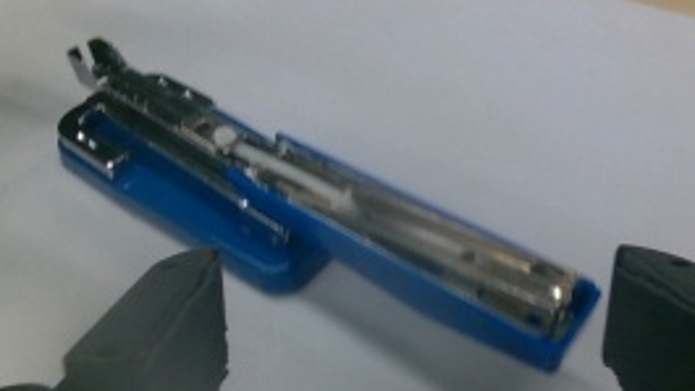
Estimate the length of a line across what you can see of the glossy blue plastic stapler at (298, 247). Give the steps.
Real size ≈ 4.6 cm
Endpoints: (276, 293), (339, 163)
Size in pixels = √((339 − 276)² + (293 − 163)²) = 144 px
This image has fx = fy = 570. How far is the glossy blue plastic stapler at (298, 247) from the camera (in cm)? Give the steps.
Distance = focal length × real size ÷ size in pixels = 570 × 4.6 ÷ 144 = 18.2 cm
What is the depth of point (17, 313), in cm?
18.6
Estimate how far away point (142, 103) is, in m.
0.21
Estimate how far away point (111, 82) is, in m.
0.22
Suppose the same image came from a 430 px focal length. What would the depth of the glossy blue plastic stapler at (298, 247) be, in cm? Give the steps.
Distance = focal length × real size ÷ size in pixels = 430 × 4.6 ÷ 144 = 13.7 cm
